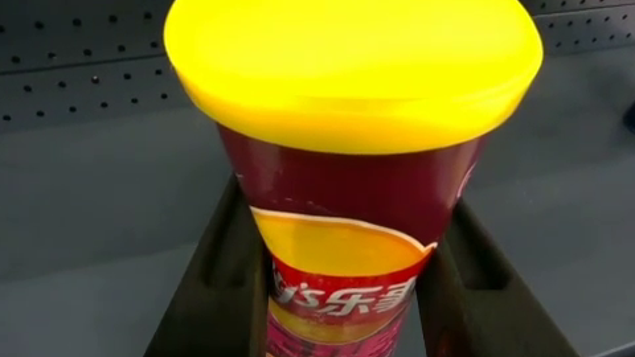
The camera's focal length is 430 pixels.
Next: the point at 603,233 or the point at 610,40, which is closer to the camera? Answer: Looks like the point at 603,233.
How far into the scene is the point at 109,64, counting from the camera, in cm? Answer: Roughly 33.0cm from the viewpoint.
What's the z-distance of the point at 363,277 from the camera, in cm? Answer: 7.9cm from the camera.
Checking: how far is the point at 627,287 from my camera right now, in cm? Answer: Maybe 27.1cm.
